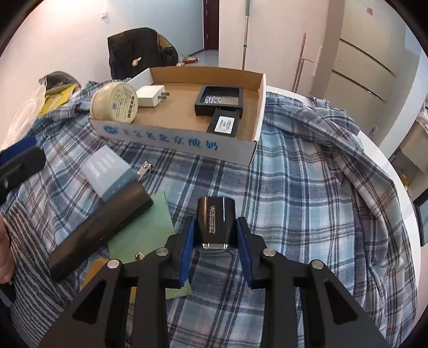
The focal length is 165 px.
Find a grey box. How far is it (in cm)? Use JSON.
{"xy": [107, 171], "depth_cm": 15.1}
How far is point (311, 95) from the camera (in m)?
1.154
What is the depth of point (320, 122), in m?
0.192
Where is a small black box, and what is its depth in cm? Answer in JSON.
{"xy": [224, 124], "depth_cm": 19.2}
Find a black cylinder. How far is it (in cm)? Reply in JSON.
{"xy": [98, 230], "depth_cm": 11.2}
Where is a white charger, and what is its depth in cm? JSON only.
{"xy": [150, 96], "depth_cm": 23.5}
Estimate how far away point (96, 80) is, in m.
1.257
